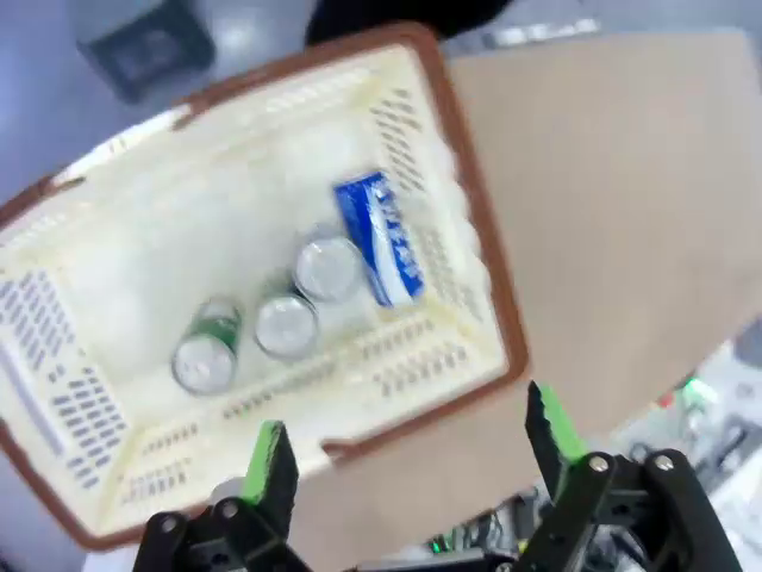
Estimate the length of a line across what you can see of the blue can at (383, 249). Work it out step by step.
Real size ≈ 12.6 cm
Endpoints: (358, 179), (403, 304)
Size in the image = √((403 − 358)² + (304 − 179)²) = 133 px
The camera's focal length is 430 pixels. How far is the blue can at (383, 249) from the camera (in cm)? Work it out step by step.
Distance from the camera = focal length × real size ÷ size in the image = 430 × 12.6 ÷ 133 = 40.7 cm
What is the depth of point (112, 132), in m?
0.936
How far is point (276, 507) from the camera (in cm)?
10.3
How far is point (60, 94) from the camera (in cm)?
85.3
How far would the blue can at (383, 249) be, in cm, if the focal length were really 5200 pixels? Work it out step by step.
Distance from the camera = focal length × real size ÷ size in the image = 5200 × 12.6 ÷ 133 = 492.6 cm
